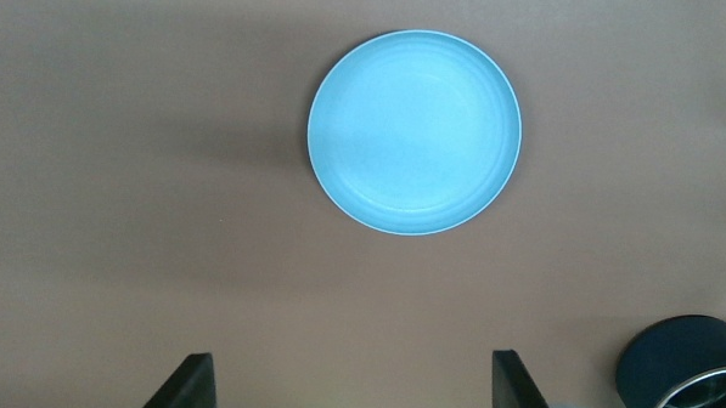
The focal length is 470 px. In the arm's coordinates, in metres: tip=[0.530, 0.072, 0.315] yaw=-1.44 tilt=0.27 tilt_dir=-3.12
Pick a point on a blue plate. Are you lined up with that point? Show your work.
Blue plate: at (414, 130)
Spot straight below the gripper: (380, 127)
Offset right in the image: about 0.033 m
Offset up in the image: about -0.003 m
Image right, in the arm's axes = (cos(yaw), sin(yaw)) = (cos(-1.44), sin(-1.44)) = (0.130, -0.991)
Image up, in the arm's axes = (-sin(yaw), cos(yaw)) = (0.991, 0.130)
Move = offset right * image right + offset up * image up = 0.033 * (0.130, -0.991) + (-0.003) * (0.991, 0.130) = (0.001, -0.033) m
Target = tip + move = (0.530, 0.072) + (0.001, -0.033) = (0.531, 0.039) m
Distance to move = sqrt(0.001^2 + (-0.033)^2) = 0.033 m
Lined up (within 0.02 m)? 0.033 >= 0.02, so no
